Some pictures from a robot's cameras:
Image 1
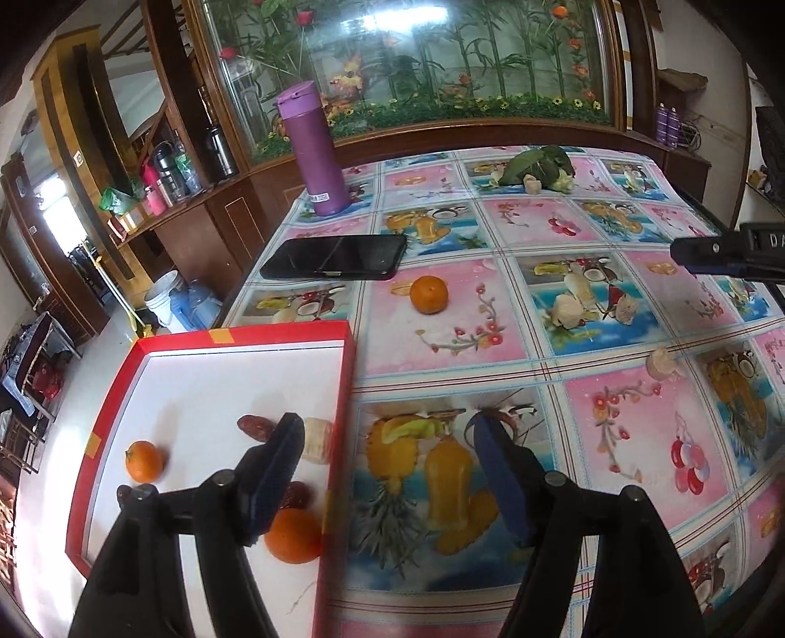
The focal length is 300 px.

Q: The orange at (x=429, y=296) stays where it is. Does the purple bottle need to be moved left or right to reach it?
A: right
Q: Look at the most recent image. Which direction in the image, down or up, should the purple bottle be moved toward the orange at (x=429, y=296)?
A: down
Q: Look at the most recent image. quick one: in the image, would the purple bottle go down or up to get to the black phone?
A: down
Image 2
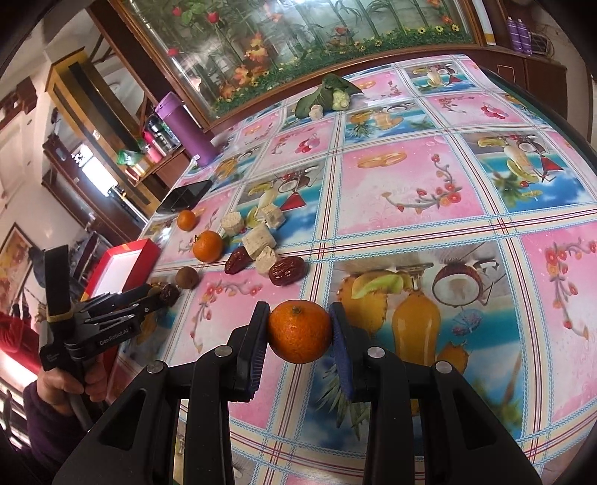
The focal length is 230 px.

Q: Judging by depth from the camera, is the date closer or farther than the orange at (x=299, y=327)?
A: farther
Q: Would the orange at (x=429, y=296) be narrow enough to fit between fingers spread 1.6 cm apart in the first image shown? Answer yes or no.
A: no
